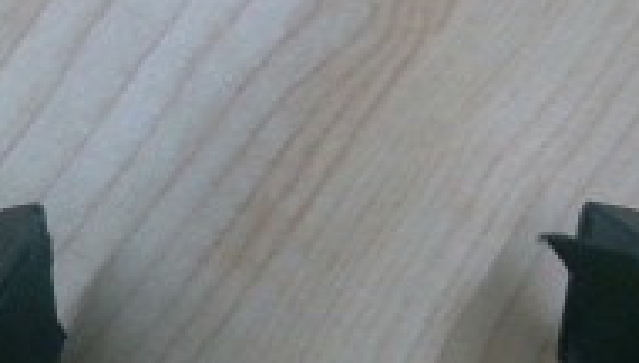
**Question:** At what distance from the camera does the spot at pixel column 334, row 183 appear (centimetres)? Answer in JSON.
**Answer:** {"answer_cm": 11.5}

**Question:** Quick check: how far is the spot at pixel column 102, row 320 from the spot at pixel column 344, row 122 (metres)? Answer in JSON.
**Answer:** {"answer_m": 0.049}

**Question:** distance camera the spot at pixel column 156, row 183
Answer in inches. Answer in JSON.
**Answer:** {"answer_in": 4.5}

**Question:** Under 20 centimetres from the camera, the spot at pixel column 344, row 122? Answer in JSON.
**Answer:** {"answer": true}

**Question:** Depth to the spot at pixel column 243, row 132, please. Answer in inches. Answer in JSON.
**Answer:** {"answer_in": 4.6}

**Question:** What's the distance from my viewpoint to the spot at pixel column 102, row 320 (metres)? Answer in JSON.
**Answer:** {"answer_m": 0.105}

